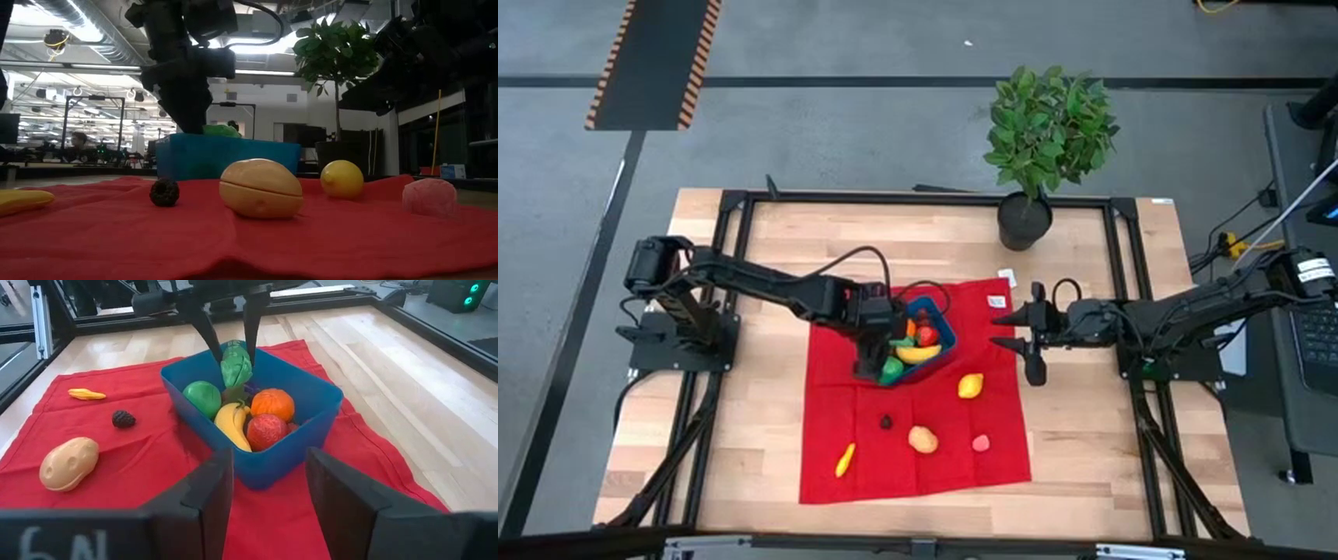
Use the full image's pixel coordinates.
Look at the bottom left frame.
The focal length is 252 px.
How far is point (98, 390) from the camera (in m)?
0.40
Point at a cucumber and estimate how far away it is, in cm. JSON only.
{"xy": [235, 364], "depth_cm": 27.2}
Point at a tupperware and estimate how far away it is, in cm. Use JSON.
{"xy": [311, 420], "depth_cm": 22.4}
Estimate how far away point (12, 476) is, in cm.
27.7
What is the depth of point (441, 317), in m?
2.79
